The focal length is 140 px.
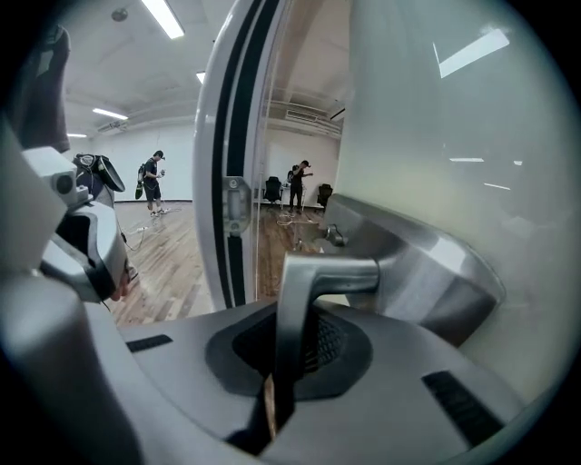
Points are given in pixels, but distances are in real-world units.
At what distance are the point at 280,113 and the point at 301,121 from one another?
2.528 ft

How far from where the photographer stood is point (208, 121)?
0.432 ft

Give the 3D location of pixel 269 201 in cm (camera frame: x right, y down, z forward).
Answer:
(-75.5, -102.1, 473.8)

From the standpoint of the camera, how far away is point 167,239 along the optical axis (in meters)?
2.029

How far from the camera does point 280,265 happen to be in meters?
1.812

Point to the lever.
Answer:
(308, 300)

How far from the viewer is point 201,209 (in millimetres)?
173

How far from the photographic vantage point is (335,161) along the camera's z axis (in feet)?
16.528

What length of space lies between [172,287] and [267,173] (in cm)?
449.8

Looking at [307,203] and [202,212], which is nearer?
[202,212]

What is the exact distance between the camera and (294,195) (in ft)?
15.298

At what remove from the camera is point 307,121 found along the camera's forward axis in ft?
12.340

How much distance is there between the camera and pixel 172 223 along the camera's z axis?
263.7cm

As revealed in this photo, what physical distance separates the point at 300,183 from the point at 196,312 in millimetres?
4312

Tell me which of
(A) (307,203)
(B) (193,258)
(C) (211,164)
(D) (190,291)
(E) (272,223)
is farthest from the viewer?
(A) (307,203)

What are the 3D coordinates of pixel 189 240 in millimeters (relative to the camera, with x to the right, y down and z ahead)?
(-1844, 188, 2153)

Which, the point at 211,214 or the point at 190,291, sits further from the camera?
the point at 190,291

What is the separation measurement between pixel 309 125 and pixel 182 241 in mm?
4808
